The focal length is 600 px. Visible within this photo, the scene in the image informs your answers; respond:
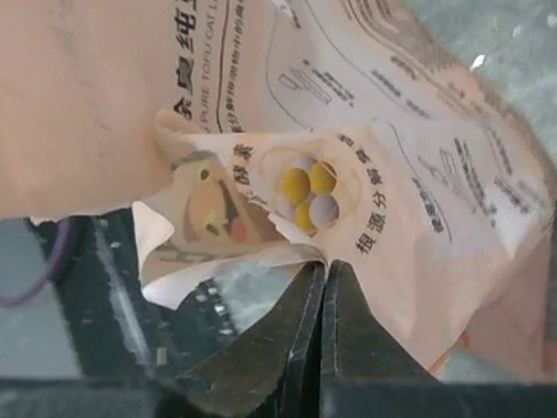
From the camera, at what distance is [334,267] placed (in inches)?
5.41

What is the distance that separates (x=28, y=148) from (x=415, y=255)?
10.1 cm

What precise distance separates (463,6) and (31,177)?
298 millimetres

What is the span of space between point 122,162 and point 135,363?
0.978 ft

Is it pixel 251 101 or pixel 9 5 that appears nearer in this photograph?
pixel 9 5

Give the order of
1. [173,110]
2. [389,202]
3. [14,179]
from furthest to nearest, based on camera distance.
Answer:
1. [389,202]
2. [173,110]
3. [14,179]

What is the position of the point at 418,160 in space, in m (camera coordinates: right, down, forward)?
(0.043, -0.015, 0.178)

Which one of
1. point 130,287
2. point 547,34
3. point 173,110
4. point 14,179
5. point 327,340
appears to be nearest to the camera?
point 327,340

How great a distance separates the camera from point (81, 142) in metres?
0.125

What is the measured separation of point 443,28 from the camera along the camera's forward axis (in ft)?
1.143

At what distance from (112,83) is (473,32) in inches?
10.37

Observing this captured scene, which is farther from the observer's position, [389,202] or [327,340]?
[389,202]

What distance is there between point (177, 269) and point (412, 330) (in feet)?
0.214

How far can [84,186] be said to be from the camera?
12.4cm

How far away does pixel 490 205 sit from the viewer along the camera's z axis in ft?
0.633

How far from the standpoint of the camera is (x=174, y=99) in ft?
0.473

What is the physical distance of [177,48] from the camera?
147 mm

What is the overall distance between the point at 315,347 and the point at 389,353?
1.2cm

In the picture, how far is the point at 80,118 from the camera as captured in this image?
0.126 meters

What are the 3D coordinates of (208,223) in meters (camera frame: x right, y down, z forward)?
(-0.016, 0.003, 0.144)

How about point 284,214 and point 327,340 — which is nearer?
point 327,340

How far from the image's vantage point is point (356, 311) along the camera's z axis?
10.7 centimetres

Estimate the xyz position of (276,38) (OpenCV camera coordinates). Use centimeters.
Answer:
(0.0, -4.7, 16.7)
